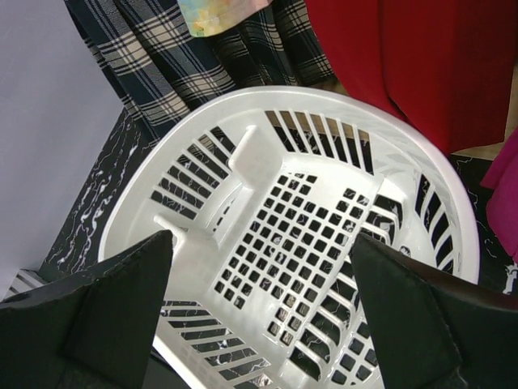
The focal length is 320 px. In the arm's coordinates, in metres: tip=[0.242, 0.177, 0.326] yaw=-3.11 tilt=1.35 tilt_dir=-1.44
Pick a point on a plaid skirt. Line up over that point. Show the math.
Plaid skirt: pixel (164, 72)
Where the gripper would land: (365, 309)
Offset right in the image ≈ -0.171 m
Offset up in the image ≈ 0.271 m
Image right, in the arm's axes = (cos(yaw), sin(yaw)) = (cos(-3.11), sin(-3.11)) = (-1.000, -0.032)
Image up, in the arm's axes = (-sin(yaw), cos(yaw)) = (0.032, -1.000)
Move = offset right * image right + offset up * image up = -0.171 * (-1.000, -0.032) + 0.271 * (0.032, -1.000) = (0.180, -0.266) m
New position = tip + move = (0.242, 0.177) + (0.180, -0.266) = (0.422, -0.089) m
Length of the move = sqrt(0.180^2 + (-0.266)^2) = 0.321 m
Lined up before the move (within 0.02 m)? 0.321 >= 0.02, so no
